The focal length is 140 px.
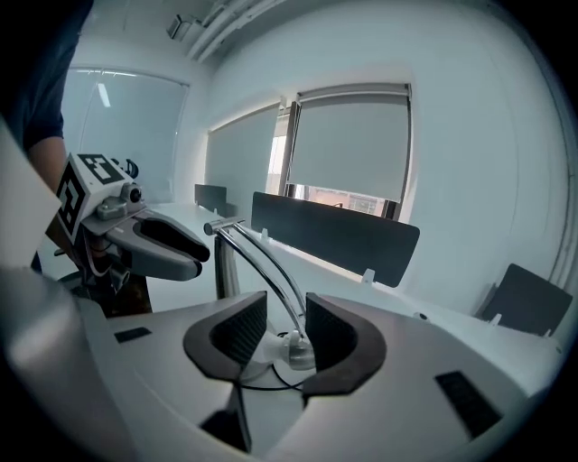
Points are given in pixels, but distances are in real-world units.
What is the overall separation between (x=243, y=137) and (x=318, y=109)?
0.70 meters

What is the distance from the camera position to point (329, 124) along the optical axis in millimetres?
707

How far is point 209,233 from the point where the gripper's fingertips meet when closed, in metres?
0.09

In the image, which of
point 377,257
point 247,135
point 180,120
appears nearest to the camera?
point 377,257

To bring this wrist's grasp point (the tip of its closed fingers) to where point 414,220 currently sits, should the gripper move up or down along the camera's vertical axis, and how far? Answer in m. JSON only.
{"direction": "up", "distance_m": 0.081}

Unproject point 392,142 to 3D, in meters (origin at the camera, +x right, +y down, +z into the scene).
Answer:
(0.539, -0.448, 0.536)

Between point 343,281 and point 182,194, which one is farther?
point 182,194

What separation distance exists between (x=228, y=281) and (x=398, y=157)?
853 mm

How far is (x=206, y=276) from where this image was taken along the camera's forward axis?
1.302 ft

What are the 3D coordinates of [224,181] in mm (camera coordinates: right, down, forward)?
(-669, -485, 1309)

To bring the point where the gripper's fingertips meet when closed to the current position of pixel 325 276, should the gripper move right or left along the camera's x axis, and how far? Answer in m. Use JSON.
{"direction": "right", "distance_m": 0.152}

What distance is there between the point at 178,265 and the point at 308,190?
1200 millimetres

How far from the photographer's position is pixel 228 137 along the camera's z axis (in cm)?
121.5

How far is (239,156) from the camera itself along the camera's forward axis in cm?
112.4

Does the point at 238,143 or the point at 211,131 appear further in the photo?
the point at 211,131

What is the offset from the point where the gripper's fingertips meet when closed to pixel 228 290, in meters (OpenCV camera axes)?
(-0.068, 0.024, 0.046)

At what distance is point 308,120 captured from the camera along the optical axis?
77.6 centimetres

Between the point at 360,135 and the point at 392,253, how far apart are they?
641 millimetres

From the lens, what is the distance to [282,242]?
71.2cm

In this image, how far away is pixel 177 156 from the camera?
52.74 inches

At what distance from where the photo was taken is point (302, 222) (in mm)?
619

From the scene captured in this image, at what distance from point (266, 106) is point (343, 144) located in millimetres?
747

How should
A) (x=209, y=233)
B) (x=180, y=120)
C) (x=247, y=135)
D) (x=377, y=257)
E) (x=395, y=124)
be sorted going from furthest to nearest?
(x=180, y=120) > (x=247, y=135) > (x=395, y=124) > (x=377, y=257) > (x=209, y=233)

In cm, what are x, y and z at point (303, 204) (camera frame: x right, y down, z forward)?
(6.9, -10.8, 60.5)

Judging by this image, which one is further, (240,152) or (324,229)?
(240,152)

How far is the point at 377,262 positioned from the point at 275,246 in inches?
18.90

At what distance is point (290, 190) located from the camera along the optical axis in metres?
1.03
